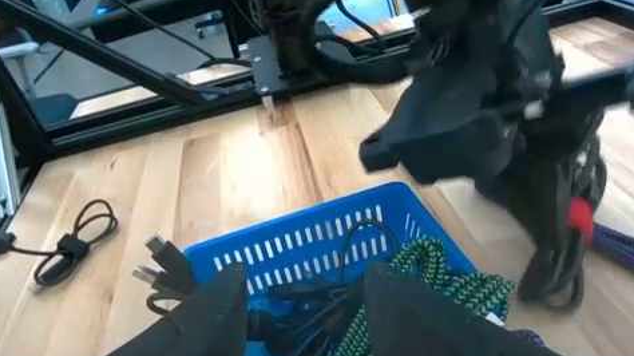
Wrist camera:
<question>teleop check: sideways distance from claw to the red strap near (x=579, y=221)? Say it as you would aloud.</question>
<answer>right seventeen centimetres</answer>
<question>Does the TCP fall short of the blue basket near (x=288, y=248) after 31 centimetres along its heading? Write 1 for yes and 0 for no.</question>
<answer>0</answer>
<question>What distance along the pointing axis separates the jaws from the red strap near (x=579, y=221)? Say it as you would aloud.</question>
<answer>thirteen centimetres</answer>
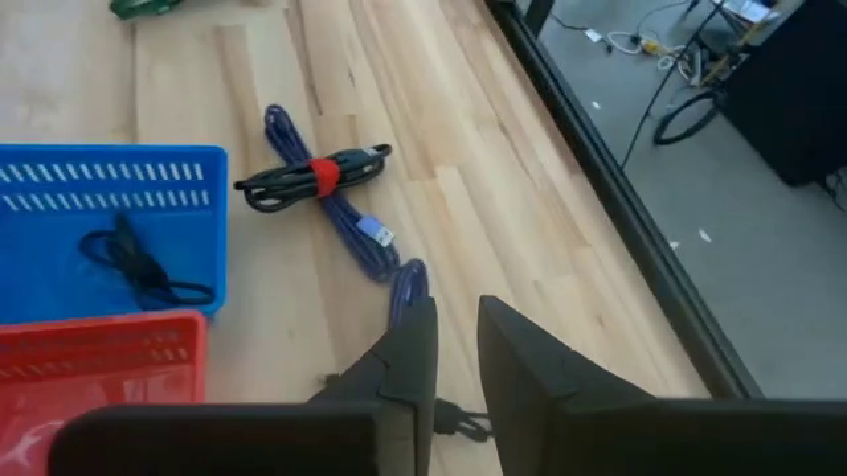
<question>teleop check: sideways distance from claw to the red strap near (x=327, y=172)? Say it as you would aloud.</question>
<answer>left eight centimetres</answer>
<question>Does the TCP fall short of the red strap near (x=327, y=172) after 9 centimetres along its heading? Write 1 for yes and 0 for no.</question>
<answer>1</answer>
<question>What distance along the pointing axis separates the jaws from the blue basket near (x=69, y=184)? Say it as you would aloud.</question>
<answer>seventeen centimetres</answer>
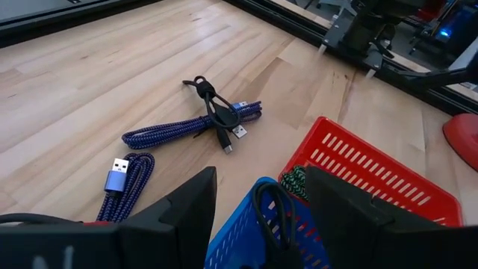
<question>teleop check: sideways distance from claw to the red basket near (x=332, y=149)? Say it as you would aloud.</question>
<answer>right nine centimetres</answer>
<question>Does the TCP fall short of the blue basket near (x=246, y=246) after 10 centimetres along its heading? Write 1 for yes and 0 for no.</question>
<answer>0</answer>
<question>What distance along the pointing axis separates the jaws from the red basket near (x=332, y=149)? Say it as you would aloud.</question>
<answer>fifteen centimetres</answer>
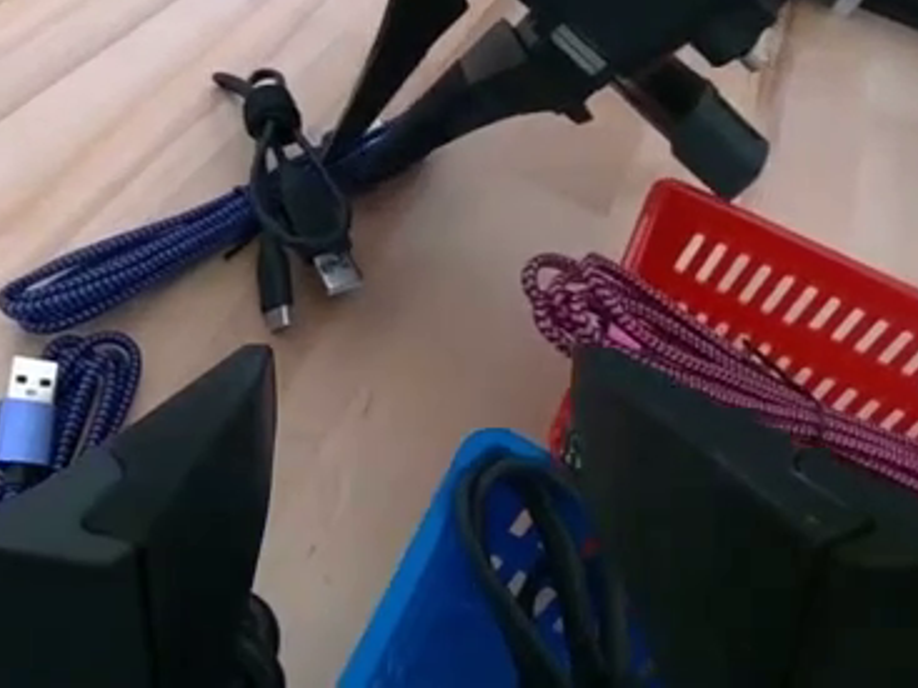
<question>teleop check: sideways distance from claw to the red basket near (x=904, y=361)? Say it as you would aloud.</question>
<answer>right fifteen centimetres</answer>
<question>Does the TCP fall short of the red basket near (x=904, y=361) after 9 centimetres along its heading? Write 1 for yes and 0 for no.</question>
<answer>1</answer>
